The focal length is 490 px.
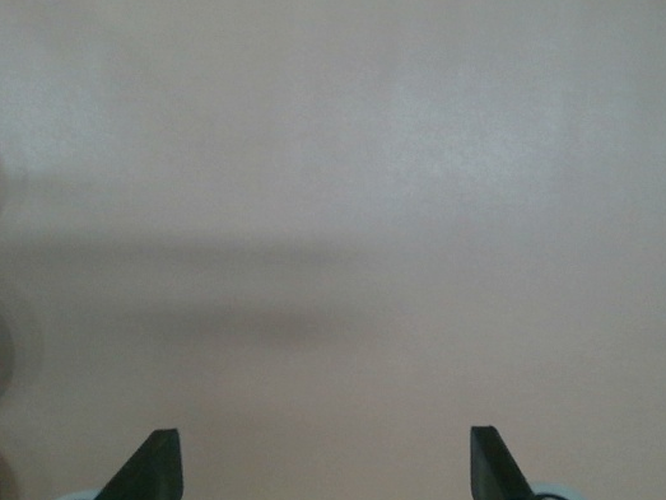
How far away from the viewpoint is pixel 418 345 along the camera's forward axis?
598mm

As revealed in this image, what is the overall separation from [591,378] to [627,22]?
0.42 metres

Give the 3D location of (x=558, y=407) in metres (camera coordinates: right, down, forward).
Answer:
(0.279, 0.196, 0.592)

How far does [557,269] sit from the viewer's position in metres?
0.57

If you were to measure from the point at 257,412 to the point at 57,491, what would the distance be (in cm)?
28.9

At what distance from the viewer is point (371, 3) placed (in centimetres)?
55.7

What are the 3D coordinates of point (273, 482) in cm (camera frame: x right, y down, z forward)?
(-7.6, 29.9, 63.1)

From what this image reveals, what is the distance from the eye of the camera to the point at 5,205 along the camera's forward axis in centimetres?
61.9

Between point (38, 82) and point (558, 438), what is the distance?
0.76 metres

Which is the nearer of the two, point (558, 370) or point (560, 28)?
point (560, 28)

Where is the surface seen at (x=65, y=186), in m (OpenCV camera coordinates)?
(-0.322, -0.077, 0.610)

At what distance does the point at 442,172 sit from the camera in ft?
1.88

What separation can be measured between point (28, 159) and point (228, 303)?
0.30m

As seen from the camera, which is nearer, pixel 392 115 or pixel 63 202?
pixel 392 115

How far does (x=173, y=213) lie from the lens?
0.60 metres

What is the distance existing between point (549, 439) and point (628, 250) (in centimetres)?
25.3

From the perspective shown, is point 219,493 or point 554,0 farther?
point 219,493

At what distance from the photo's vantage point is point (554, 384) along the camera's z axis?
58.9 cm

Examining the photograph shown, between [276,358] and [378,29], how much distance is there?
16.03 inches

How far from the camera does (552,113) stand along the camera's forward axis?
21.84 inches

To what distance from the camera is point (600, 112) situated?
55.0cm
